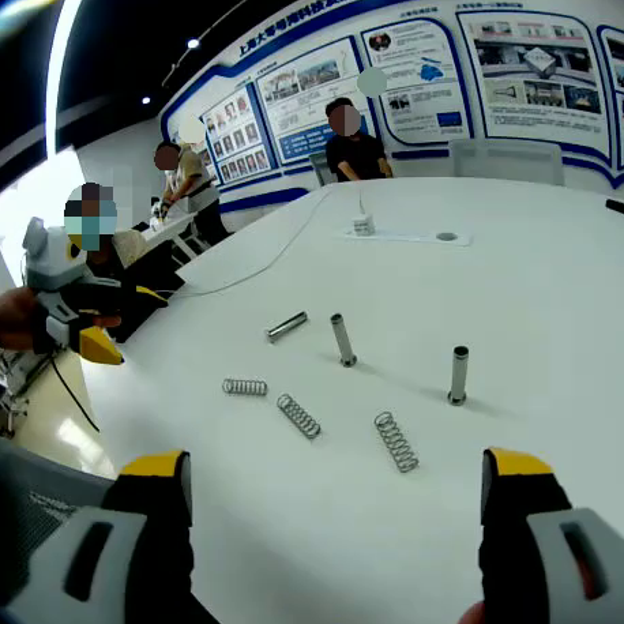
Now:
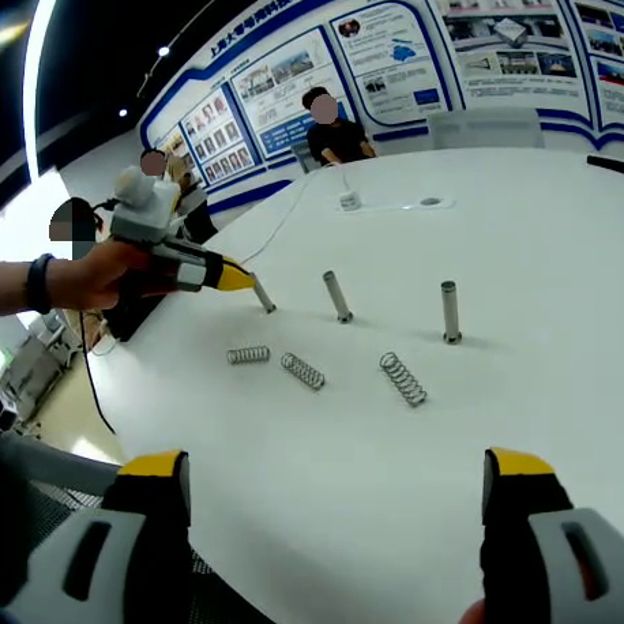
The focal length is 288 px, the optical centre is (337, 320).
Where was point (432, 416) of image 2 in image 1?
[424, 481]
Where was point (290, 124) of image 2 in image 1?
[311, 132]
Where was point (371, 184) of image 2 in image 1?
[387, 209]
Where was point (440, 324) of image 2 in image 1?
[446, 384]
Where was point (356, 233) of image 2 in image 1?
[367, 263]
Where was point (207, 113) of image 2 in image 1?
[229, 111]
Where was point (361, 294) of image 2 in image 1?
[368, 336]
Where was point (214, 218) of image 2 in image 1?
[225, 218]
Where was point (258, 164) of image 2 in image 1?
[274, 168]
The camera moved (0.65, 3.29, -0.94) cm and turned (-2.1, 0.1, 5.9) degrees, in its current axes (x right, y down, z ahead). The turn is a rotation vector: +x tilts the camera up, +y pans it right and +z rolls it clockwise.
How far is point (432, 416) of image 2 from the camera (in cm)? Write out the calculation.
Same point in image 1: (424, 481)
Lens distortion: too large to triangulate
Depth ≈ 19.1 cm
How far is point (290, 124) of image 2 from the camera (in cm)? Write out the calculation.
Same point in image 1: (311, 132)
Lens distortion: too large to triangulate
Depth ≈ 219.0 cm
